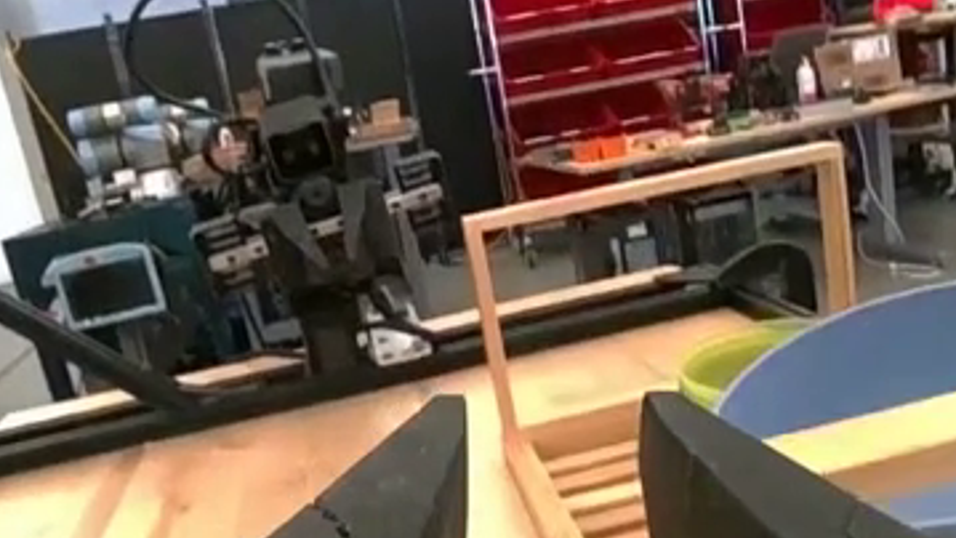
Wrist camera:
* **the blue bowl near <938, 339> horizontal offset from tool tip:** right 172 millimetres
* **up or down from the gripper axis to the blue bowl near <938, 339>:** down
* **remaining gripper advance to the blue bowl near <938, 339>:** 208 millimetres
